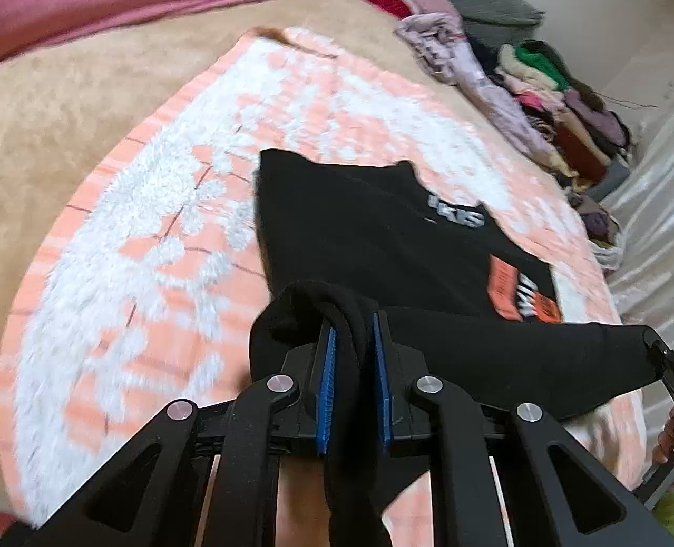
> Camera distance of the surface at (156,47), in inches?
Roughly 10.9 inches.
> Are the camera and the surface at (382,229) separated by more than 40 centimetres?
No.
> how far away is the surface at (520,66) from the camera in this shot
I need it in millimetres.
Roughly 1356 millimetres.
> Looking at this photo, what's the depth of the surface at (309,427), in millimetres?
Roughly 67 millimetres.
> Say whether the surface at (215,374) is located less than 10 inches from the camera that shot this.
Yes.
